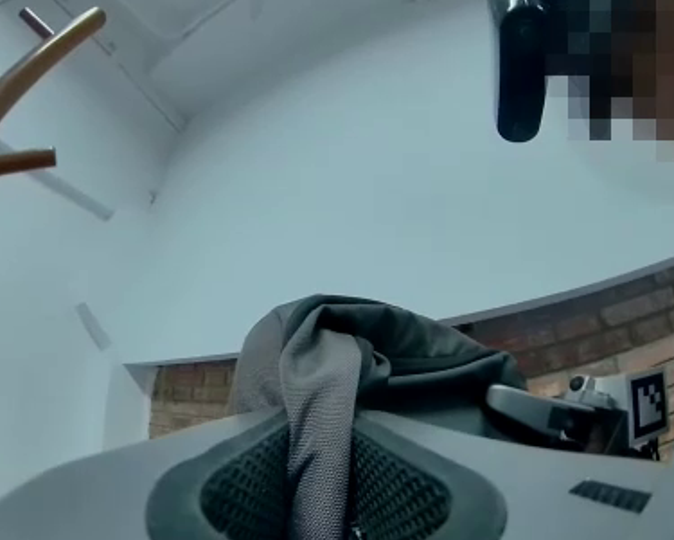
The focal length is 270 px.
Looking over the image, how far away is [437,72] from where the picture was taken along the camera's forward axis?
2.561ft

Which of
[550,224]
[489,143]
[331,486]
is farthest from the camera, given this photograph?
[489,143]

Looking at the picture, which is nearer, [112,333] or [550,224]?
[550,224]

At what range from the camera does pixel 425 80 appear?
0.789 meters

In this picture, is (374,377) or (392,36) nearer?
(374,377)

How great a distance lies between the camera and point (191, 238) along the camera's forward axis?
924mm

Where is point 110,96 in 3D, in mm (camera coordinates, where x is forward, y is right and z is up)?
(1045, -1190, 946)

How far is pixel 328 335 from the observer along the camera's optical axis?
11.4 centimetres

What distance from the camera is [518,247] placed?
1.598 ft

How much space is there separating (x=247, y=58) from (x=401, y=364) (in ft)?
6.811

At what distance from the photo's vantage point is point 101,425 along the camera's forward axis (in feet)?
2.455

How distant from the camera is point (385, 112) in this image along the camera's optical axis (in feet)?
2.590

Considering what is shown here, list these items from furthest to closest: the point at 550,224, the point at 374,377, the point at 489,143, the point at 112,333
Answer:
1. the point at 112,333
2. the point at 489,143
3. the point at 550,224
4. the point at 374,377

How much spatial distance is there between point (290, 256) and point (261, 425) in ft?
2.048

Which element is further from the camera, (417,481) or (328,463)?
(328,463)

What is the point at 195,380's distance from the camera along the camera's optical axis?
840 mm

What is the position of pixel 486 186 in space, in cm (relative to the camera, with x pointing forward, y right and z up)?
(56.4, 33.5, 18.8)

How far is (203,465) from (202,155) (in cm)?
141.2

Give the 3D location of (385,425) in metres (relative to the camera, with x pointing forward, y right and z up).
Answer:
(0.087, 0.017, -0.054)

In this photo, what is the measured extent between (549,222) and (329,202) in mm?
517

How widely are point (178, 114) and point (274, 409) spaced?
6.621ft

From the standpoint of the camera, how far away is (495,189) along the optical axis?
552mm

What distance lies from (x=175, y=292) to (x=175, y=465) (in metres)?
0.933
